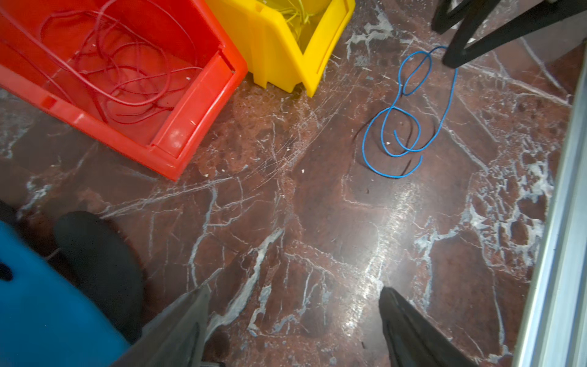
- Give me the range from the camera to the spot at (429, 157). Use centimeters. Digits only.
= 22.1
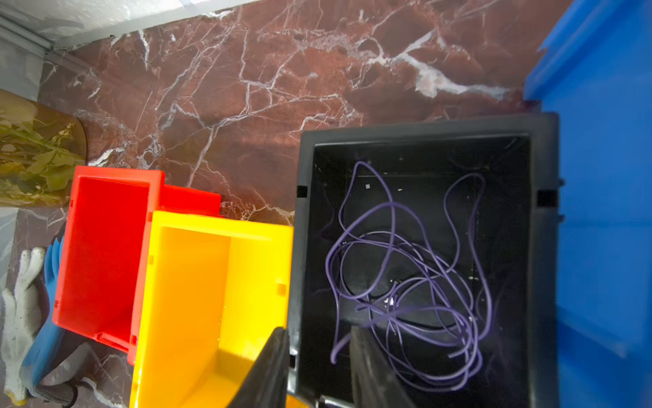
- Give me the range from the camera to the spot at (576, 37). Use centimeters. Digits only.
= 11.1
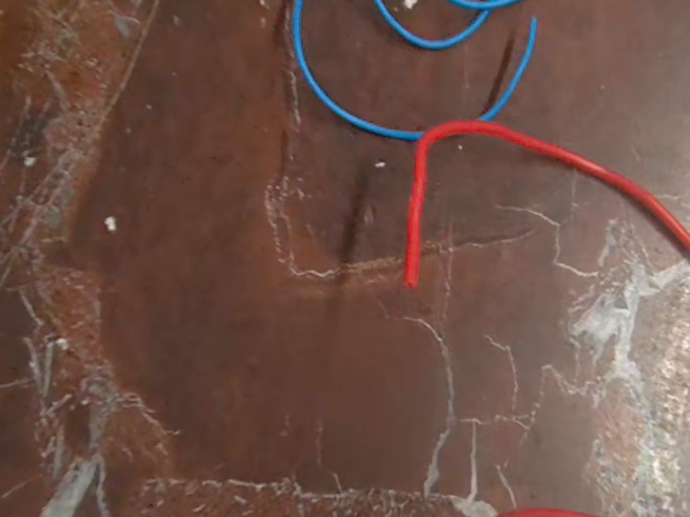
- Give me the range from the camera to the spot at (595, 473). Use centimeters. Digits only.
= 17.7
